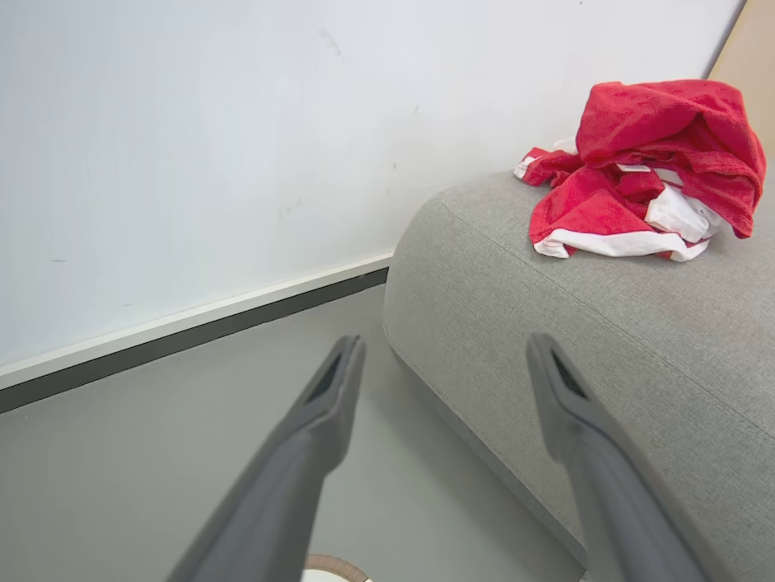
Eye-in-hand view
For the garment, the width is 0.16 m.
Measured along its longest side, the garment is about 0.25 m.
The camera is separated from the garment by 0.39 m.
